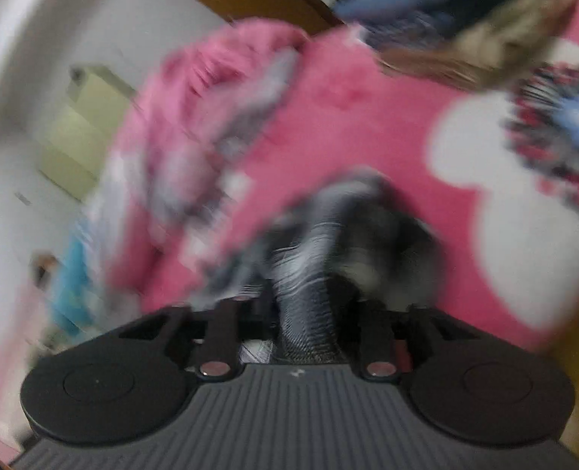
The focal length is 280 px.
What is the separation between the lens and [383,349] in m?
0.07

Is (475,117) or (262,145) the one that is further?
(262,145)

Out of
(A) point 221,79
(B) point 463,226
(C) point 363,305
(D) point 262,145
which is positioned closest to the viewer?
(C) point 363,305

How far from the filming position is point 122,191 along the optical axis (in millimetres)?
665

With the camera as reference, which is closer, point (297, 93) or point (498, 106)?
point (498, 106)

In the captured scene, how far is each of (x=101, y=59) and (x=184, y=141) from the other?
2340 mm

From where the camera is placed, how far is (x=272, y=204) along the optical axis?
1.191ft

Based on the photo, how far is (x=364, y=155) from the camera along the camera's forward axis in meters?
0.25

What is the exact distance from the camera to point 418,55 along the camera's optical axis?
18.9cm

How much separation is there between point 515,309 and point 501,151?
0.10 meters

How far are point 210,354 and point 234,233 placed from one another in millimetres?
366

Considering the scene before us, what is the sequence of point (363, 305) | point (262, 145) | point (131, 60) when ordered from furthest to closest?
point (131, 60) > point (262, 145) > point (363, 305)

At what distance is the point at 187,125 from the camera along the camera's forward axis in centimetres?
74.8

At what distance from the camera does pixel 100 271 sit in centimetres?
65.3

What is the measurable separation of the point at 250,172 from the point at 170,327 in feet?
1.54

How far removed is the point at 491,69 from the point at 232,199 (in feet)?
1.53

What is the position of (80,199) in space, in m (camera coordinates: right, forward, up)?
(-1.880, 2.009, 0.297)

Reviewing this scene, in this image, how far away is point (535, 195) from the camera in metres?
0.11

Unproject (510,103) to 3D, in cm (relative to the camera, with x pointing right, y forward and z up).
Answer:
(15.6, 13.7, 9.2)

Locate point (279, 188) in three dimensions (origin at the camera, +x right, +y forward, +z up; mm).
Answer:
(-13, 373, 62)

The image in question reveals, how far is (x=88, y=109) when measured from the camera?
170.2 centimetres

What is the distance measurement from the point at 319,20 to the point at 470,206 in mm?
2453

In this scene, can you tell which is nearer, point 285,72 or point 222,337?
point 222,337
